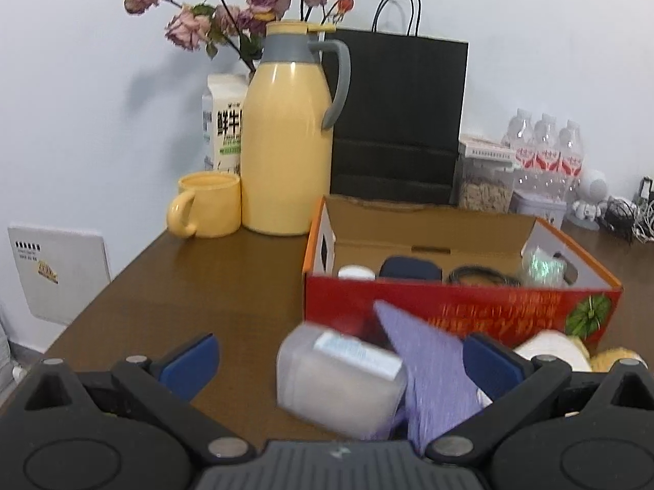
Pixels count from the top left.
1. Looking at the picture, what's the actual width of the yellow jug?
5.2 inches
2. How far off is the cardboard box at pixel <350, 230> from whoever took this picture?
21.4 inches
